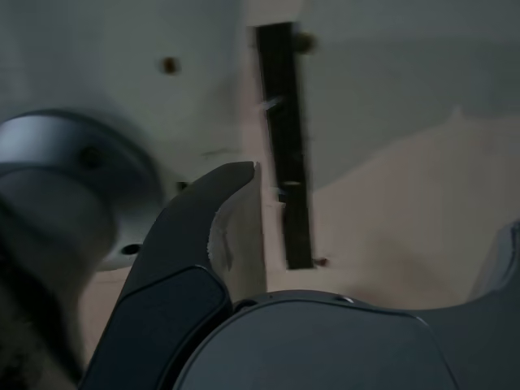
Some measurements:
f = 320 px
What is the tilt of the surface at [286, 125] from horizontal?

1 deg

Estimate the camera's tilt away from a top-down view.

32 deg

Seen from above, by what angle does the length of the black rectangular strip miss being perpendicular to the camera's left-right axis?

12 deg

